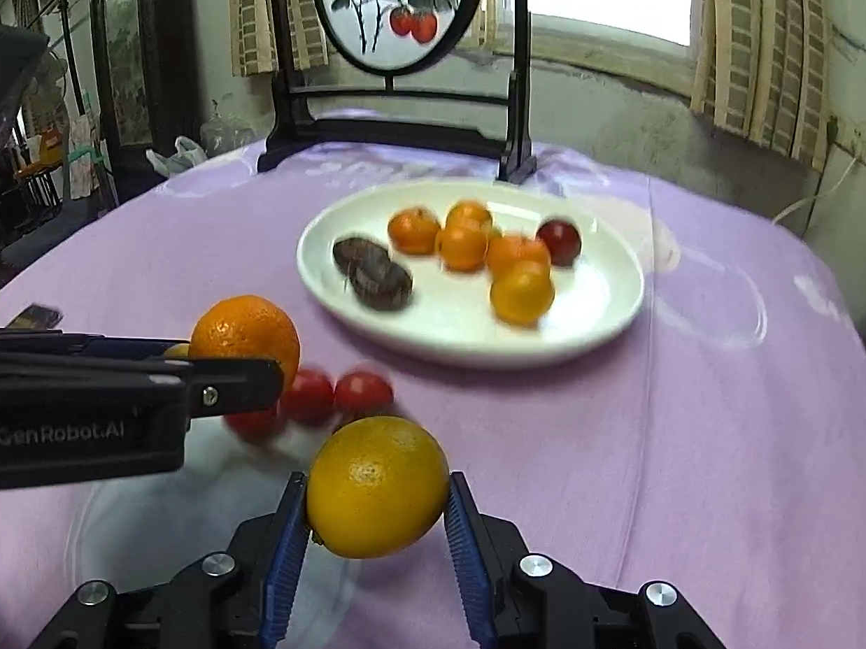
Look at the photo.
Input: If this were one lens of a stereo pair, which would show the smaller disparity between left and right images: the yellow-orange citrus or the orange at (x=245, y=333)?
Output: The orange
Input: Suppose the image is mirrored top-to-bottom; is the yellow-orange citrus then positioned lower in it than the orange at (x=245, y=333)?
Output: No
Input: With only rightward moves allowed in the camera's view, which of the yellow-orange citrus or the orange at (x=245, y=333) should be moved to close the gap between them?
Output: The orange
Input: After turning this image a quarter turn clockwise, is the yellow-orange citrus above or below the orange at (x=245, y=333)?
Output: Below
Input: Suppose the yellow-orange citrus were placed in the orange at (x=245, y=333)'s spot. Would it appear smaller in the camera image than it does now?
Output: Yes
